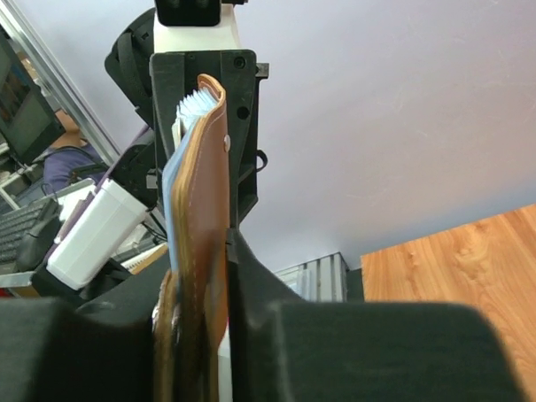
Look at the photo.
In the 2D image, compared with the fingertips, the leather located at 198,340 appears lower.
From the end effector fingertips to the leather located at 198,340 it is 5.4cm.
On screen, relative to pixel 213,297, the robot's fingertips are higher.
